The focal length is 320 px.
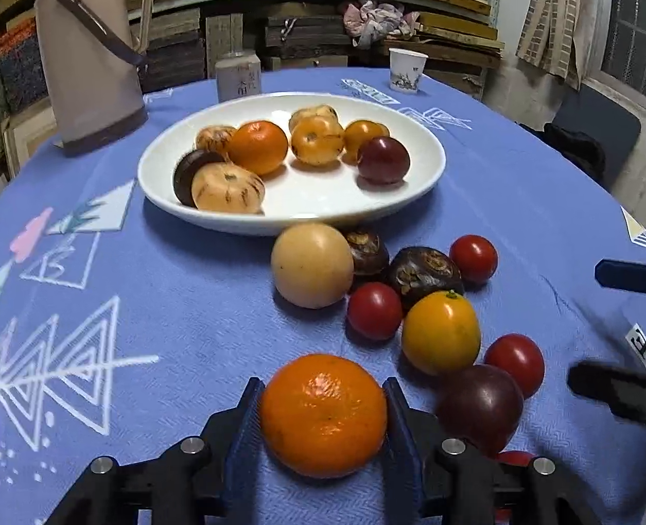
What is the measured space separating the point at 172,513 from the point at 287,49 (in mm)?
1527

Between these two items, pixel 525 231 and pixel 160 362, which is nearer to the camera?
pixel 160 362

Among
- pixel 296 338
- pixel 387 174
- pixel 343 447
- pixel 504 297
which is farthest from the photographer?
pixel 387 174

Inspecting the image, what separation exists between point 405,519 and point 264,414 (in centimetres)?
7.1

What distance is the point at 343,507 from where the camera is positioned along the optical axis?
0.094 m

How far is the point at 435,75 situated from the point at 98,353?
5.540ft

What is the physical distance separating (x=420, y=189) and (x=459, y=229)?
0.181 feet

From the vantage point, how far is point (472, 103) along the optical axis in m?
0.521

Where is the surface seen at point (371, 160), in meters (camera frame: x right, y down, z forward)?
(0.035, -0.075, 0.221)

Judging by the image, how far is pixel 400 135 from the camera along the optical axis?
0.969 feet

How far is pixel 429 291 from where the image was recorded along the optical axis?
0.150 m

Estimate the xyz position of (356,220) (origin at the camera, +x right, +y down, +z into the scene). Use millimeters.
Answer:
(19, -24, 180)

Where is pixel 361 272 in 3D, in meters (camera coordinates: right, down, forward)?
(0.020, 0.005, 0.162)

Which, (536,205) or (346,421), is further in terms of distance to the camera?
(536,205)

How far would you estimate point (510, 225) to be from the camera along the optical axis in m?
0.232

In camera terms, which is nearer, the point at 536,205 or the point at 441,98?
the point at 536,205

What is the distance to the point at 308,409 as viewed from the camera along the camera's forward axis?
3.53 inches

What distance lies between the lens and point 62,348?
137mm

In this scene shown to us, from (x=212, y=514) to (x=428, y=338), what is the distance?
0.334 ft

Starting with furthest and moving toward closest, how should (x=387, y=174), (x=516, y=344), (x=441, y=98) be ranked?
(x=441, y=98), (x=387, y=174), (x=516, y=344)

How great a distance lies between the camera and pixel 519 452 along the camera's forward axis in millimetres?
91

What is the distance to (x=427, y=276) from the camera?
15.4 cm

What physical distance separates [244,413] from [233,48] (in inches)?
59.01
